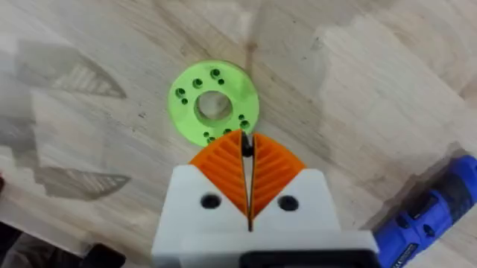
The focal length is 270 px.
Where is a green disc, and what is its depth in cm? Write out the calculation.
Location: (212, 75)
Edges: (169, 113), (255, 88)
Apparent size = √((255 - 169)² + (113 - 88)²) = 90 px
Real size ≈ 8.7 cm
Depth = focal length × real size / apparent size = 270 × 8.7 / 90 = 26.1 cm
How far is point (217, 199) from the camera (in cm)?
13.9
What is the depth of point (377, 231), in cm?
34.3
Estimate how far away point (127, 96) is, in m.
0.28
